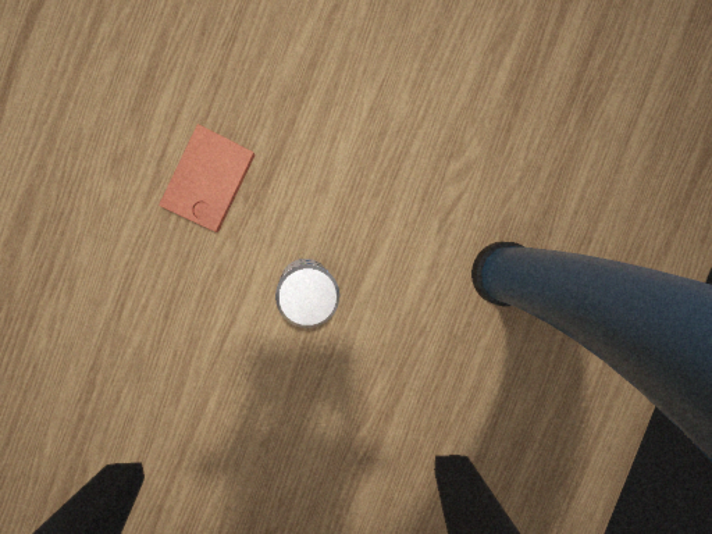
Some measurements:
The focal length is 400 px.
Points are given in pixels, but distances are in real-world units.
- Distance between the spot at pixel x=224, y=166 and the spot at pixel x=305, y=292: 197 mm
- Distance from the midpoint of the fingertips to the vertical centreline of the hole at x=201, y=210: 135 mm
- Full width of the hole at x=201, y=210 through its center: 22 mm
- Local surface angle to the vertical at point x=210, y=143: 90°
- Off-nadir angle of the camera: 10°
